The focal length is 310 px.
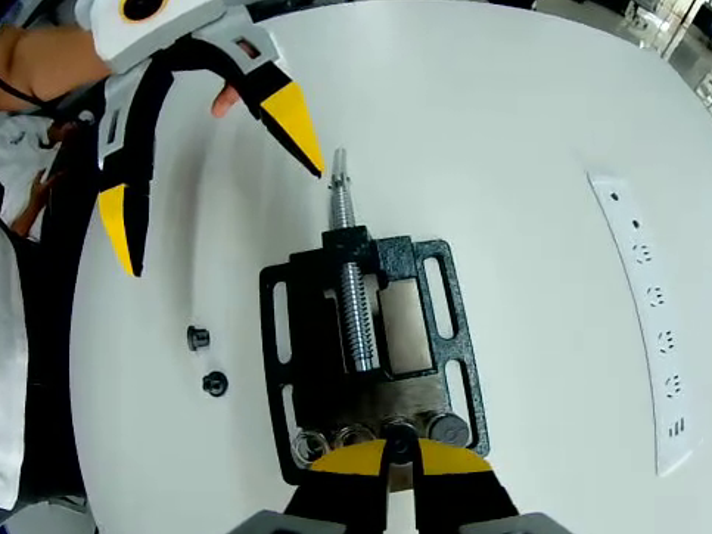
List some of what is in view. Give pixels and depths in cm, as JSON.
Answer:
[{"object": "held stopper", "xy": [398, 446], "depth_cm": 11.6}]

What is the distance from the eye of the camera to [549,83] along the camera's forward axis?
28.6cm

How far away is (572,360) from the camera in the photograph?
6.96 inches

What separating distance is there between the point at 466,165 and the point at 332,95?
0.533 feet

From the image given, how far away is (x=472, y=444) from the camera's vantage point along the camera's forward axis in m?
0.164

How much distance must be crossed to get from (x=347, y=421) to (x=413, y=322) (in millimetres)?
69

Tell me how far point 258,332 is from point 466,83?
1.057 ft

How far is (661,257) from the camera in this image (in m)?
0.192

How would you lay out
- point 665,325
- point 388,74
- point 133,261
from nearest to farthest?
point 133,261 → point 665,325 → point 388,74

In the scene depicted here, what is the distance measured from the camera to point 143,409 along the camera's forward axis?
0.200 metres

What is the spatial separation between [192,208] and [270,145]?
0.094m

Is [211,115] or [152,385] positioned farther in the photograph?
[211,115]

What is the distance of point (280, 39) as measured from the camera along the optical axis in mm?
372

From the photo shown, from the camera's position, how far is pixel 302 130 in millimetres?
139

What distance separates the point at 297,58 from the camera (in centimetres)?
33.8

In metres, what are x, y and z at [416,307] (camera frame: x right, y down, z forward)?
(0.036, 0.024, 0.181)

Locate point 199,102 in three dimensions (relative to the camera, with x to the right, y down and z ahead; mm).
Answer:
(-211, -216, 331)

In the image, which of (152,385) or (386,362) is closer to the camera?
(386,362)
